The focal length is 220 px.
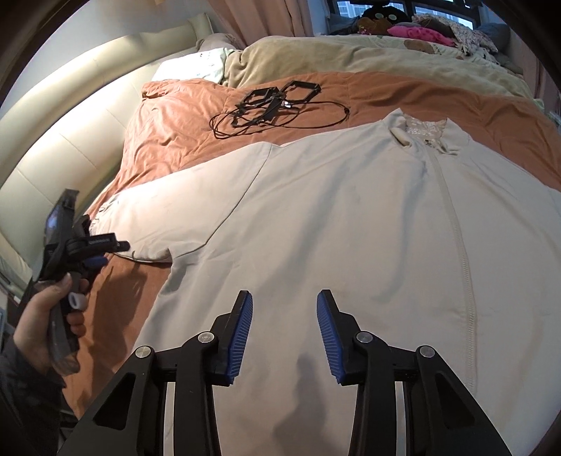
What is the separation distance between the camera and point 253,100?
573 mm

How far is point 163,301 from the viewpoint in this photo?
0.223 meters

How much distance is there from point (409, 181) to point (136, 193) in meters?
0.582

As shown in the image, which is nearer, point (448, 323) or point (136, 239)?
point (448, 323)

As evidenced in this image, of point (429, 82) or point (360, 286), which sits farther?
point (429, 82)

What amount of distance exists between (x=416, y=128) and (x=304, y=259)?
1.255 ft

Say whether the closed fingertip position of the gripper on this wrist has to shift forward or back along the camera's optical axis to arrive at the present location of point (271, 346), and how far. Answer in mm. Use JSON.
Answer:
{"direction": "forward", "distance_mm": 45}

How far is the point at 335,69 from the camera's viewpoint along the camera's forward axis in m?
0.622

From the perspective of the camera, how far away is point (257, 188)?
1.050 ft

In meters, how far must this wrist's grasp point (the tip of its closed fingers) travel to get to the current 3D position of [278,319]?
0.070

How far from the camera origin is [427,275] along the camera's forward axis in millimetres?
178

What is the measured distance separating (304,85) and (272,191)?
1.573 ft

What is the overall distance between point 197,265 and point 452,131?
0.521 metres

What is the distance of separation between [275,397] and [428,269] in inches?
7.33

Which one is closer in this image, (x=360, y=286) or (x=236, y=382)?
(x=236, y=382)

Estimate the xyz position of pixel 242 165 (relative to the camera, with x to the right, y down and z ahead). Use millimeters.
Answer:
(-73, -137, 371)

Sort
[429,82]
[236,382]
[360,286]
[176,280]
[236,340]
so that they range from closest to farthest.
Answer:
[236,340], [236,382], [360,286], [176,280], [429,82]

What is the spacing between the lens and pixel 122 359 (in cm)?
19.5

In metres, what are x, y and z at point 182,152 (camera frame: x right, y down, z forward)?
(-0.285, -0.253, 0.531)

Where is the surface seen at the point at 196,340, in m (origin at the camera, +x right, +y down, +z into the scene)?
(-0.033, 0.038, 0.073)

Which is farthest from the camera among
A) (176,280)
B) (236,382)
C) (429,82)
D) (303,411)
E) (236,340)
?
(429,82)

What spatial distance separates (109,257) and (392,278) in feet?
1.573

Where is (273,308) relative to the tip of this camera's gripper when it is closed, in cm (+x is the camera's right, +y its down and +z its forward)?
(-1.0, 2.7, 6.8)

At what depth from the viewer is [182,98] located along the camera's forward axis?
590 millimetres

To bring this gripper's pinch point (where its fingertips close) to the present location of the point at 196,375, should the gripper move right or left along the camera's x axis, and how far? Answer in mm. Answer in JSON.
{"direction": "left", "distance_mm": 28}

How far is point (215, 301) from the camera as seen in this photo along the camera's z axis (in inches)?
8.46

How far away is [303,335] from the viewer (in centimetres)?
17.6
